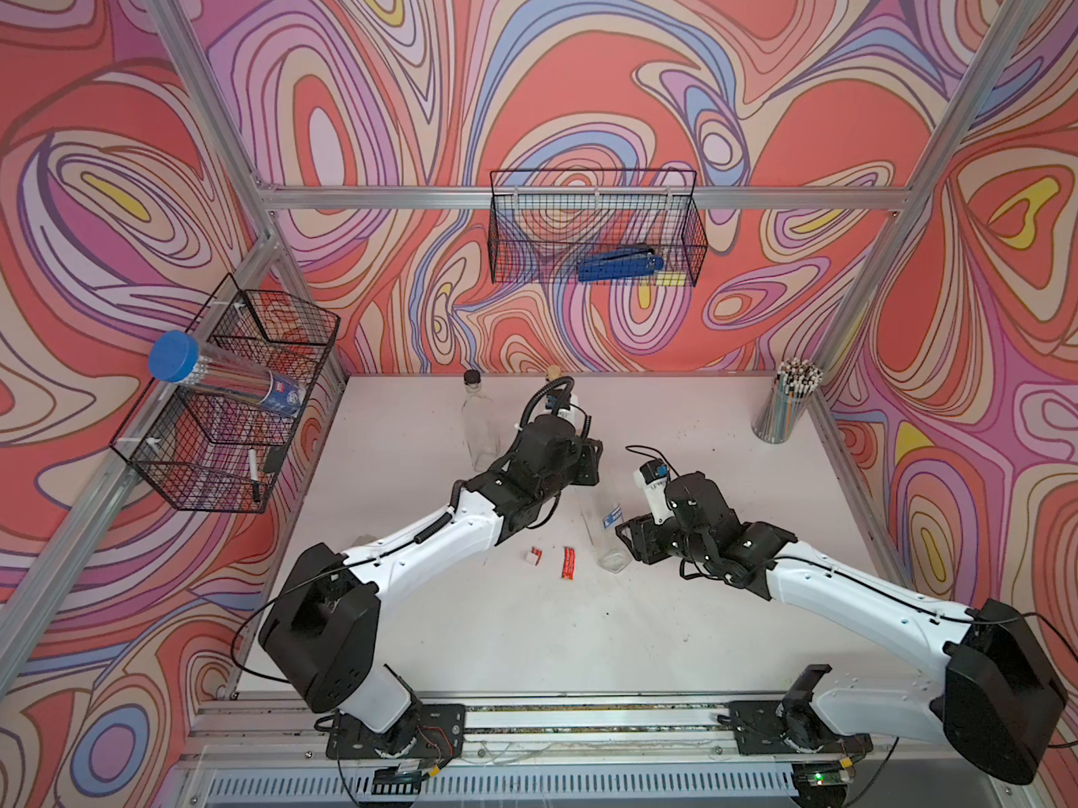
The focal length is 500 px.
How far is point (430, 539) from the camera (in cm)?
51.4
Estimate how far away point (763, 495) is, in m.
1.025
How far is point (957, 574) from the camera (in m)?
0.831
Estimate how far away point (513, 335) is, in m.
1.169
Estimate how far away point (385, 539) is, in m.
0.503
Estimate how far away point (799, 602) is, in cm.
55.6
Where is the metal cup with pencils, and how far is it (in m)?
(796, 378), 0.968 m
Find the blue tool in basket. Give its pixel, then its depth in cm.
(621, 264), 82.9 cm
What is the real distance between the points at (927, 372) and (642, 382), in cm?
58.0
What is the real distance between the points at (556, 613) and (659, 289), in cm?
70.4
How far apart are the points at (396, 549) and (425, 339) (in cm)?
78.3
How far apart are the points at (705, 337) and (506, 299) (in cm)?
48.2
